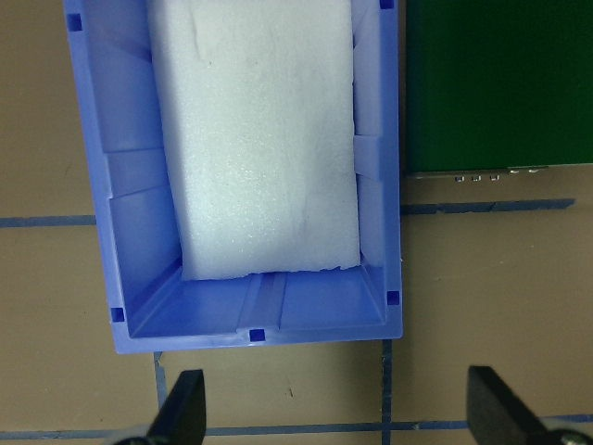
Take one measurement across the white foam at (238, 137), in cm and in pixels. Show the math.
Real size ≈ 16.6 cm
Opposite edges: (164, 140), (352, 133)
Size in the image = √((352 − 164)² + (140 − 133)²) = 188 px
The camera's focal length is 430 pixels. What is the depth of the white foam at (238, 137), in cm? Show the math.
Depth = focal length × real size / size in the image = 430 × 16.6 / 188 = 38.0 cm
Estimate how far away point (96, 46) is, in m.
0.293
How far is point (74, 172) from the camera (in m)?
0.417
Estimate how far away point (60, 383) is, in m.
0.470
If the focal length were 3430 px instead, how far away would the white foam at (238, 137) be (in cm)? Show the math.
Depth = focal length × real size / size in the image = 3430 × 16.6 / 188 = 302.9 cm
